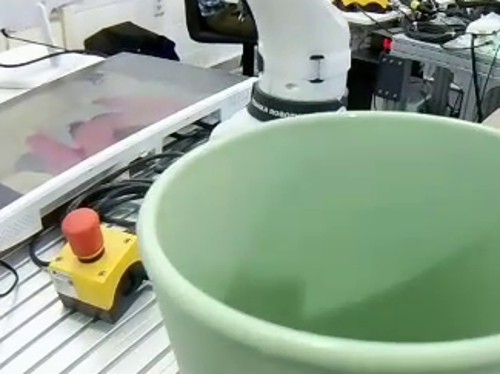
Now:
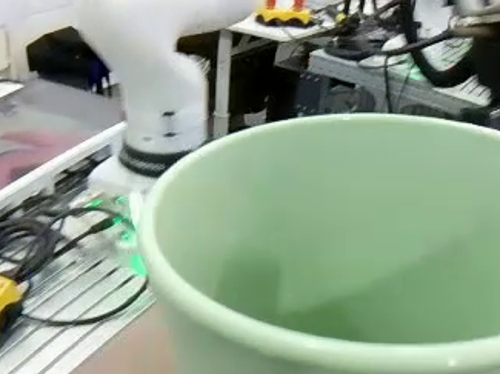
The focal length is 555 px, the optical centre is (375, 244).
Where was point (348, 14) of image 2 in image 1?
[422, 1]
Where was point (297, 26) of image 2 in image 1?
[376, 11]
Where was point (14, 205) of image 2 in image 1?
[120, 166]
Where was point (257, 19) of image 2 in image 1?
[335, 3]
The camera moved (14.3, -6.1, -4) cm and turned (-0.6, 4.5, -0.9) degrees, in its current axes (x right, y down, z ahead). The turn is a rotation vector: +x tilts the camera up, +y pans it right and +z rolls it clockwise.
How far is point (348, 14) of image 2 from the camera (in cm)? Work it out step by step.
In image 1: (422, 1)
Lens distortion: too large to triangulate
Depth by eye ≈ 201.0 cm
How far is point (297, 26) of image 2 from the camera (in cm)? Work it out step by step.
In image 1: (376, 11)
Lens distortion: too large to triangulate
Depth by eye ≈ 177.9 cm
